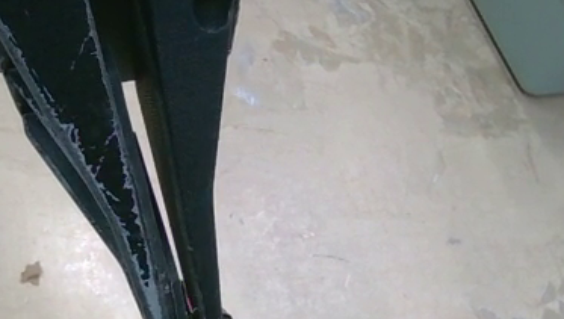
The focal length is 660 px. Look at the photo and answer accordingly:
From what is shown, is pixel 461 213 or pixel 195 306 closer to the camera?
pixel 195 306

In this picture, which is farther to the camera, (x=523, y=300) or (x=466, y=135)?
(x=466, y=135)

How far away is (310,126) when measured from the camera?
1.710 feet

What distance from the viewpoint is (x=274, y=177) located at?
19.24 inches

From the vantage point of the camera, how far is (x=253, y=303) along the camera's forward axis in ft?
1.422

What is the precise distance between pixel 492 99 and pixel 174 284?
1.600ft

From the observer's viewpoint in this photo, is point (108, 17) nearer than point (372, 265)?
Yes

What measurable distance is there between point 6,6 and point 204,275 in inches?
2.69

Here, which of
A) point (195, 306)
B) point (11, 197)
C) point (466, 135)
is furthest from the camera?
point (466, 135)

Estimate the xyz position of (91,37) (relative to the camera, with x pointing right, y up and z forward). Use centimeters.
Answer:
(-3.4, 2.1, 11.6)

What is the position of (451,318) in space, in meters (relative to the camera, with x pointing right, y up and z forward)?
(0.118, -0.111, 0.462)

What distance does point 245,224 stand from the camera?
46.3 cm

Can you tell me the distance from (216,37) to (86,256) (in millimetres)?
332

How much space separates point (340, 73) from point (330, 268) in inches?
6.90

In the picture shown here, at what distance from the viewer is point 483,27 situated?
2.046 ft

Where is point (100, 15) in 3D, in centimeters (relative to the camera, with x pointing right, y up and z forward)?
(-3.5, 2.7, 12.6)

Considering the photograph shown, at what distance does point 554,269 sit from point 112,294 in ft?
1.070

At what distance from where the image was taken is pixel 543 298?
1.606ft

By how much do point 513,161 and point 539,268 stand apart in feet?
0.307

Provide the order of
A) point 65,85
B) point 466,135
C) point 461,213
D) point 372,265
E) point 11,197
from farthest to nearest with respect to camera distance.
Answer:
point 466,135 > point 461,213 > point 372,265 > point 11,197 > point 65,85

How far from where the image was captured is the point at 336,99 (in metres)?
0.541

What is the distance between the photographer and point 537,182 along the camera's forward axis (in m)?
0.545

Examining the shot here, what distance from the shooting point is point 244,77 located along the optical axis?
530 mm
